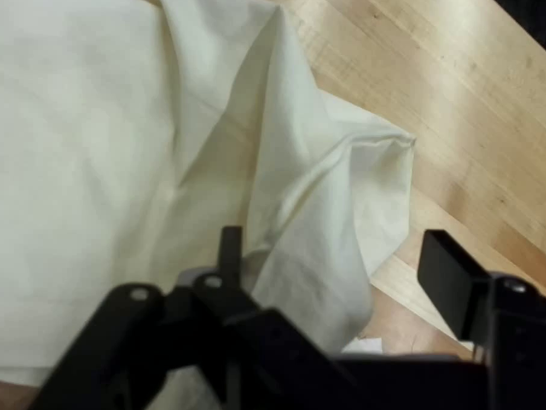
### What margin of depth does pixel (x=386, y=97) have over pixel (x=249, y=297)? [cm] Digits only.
21.0

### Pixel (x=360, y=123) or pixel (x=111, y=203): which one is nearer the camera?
pixel (x=111, y=203)

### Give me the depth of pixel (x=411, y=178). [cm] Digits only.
31.8

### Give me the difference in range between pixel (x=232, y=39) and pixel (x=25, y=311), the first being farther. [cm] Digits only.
5.1

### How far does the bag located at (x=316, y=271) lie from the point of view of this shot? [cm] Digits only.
19.8

